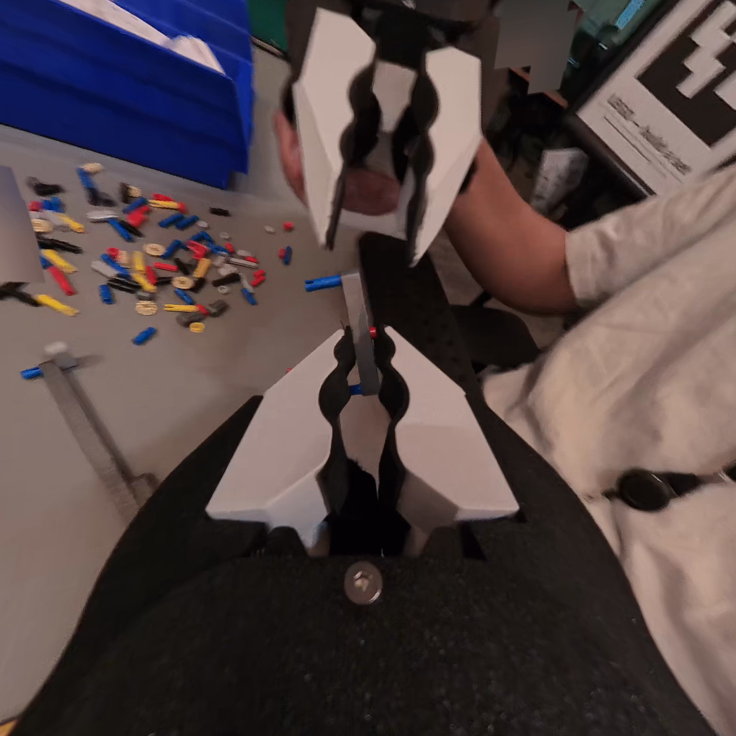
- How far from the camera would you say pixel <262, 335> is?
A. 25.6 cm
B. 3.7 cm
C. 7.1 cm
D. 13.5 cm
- A
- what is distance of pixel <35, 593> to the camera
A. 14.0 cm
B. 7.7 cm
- A
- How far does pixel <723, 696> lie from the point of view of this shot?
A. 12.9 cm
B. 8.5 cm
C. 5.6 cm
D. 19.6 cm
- D
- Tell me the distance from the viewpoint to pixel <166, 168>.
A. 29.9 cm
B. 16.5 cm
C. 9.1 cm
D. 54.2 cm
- A
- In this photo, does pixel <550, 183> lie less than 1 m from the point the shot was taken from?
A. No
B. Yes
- A
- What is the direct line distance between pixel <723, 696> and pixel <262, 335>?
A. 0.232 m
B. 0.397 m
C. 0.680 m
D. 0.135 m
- B
